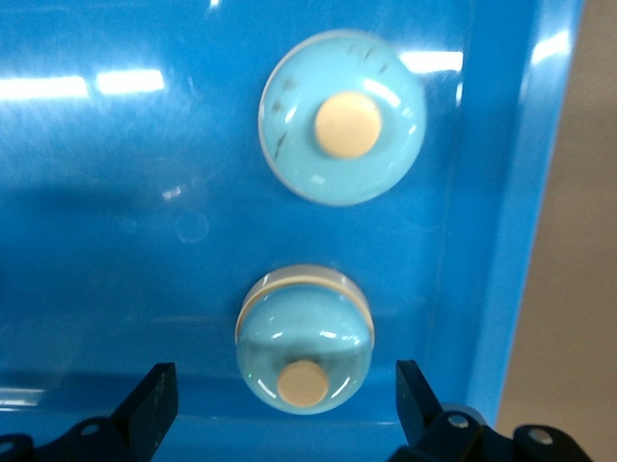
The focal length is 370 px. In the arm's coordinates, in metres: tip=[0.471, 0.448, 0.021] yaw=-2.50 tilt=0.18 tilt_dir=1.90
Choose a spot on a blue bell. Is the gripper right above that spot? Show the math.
Blue bell: pixel (305, 342)
Spot straight below the gripper: (286, 368)
Error right in the image ≈ 0.010 m
Error up in the image ≈ 0.023 m
Image right, in the arm's axes = (cos(yaw), sin(yaw)) = (cos(-2.50), sin(-2.50)) = (-0.801, -0.598)
Image up, in the arm's axes = (-sin(yaw), cos(yaw)) = (0.598, -0.801)
Move = error right * image right + error up * image up = 0.010 * (-0.801, -0.598) + 0.023 * (0.598, -0.801) = (0.006, -0.024) m
Goal = tip + move = (0.471, 0.448) + (0.006, -0.024) = (0.477, 0.424) m
Distance to move = sqrt(0.006^2 + (-0.024)^2) = 0.025 m
Lined up (within 0.02 m)? 0.025 >= 0.02, so no
